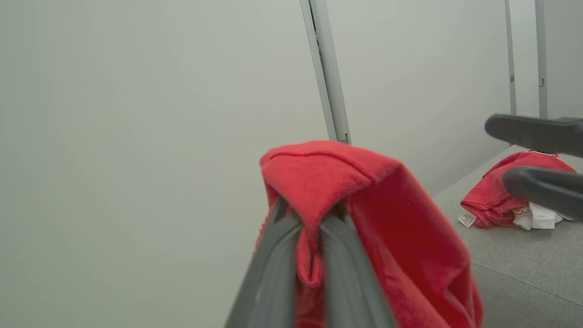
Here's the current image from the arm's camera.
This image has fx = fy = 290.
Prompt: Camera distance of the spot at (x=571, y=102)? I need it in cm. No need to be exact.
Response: About 95 centimetres from the camera.

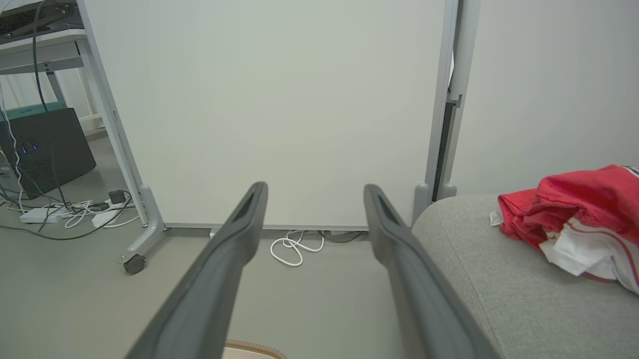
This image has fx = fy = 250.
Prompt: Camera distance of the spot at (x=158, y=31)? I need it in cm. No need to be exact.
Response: About 65 centimetres from the camera.

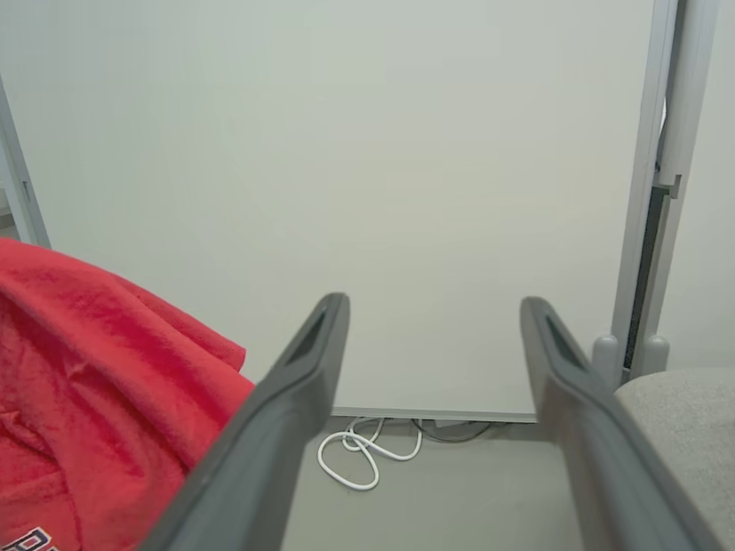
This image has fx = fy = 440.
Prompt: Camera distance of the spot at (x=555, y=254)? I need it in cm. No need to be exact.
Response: About 63 centimetres from the camera.

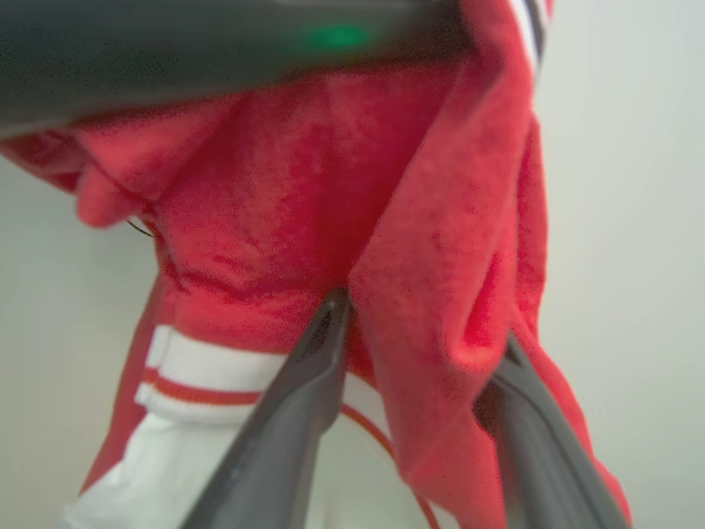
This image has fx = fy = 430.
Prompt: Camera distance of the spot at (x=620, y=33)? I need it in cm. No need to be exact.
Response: About 48 centimetres from the camera.

